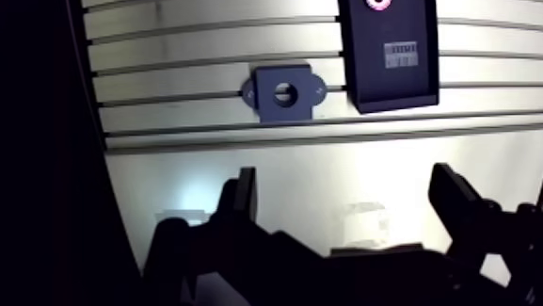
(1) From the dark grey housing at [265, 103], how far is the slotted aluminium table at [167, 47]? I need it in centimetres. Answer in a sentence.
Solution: From the dark grey housing to the slotted aluminium table it is 16.3 cm.
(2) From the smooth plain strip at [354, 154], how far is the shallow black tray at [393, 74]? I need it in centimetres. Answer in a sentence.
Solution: From the smooth plain strip to the shallow black tray it is 13.5 cm.
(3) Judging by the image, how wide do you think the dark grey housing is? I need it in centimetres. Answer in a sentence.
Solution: The real width of the dark grey housing is roughly 8.0 cm.
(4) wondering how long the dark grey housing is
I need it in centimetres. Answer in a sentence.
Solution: The longest visible dimension of the dark grey housing is 12.2 cm.
